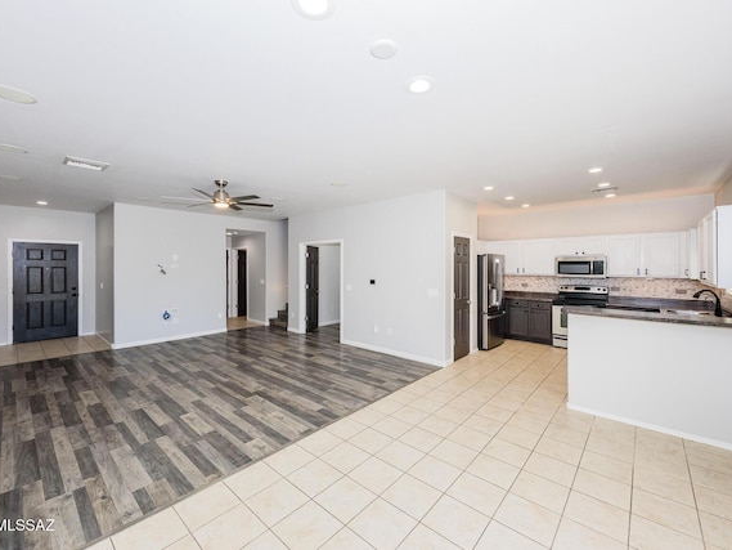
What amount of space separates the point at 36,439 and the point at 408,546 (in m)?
3.40

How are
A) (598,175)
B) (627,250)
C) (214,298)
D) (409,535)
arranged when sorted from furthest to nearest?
(214,298) > (627,250) > (598,175) > (409,535)

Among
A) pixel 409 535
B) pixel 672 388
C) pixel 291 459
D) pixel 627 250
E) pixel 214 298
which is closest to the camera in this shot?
pixel 409 535

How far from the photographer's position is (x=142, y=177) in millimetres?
4282

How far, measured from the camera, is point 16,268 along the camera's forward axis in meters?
6.41

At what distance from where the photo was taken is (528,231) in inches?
292

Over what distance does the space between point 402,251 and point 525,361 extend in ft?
8.87

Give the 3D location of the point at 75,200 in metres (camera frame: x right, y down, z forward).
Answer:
(-5.24, -1.34, 5.76)

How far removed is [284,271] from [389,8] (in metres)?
7.91

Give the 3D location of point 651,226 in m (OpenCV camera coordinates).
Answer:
(5.09, -0.87, 6.13)

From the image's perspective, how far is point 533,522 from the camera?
2100 mm

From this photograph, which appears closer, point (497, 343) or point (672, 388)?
point (672, 388)

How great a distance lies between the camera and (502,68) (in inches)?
81.0

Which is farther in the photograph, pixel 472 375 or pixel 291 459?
pixel 472 375

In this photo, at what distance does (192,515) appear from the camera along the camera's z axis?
2.07 m

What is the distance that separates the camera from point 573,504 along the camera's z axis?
7.43 feet

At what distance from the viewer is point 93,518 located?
2020 millimetres

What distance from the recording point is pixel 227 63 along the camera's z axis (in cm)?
194

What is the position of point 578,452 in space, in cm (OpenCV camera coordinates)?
(181, 152, 290)

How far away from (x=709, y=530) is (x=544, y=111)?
2.94 metres

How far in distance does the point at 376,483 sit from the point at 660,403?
2.95 m

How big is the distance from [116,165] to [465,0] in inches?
161

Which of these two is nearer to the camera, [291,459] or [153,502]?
[153,502]
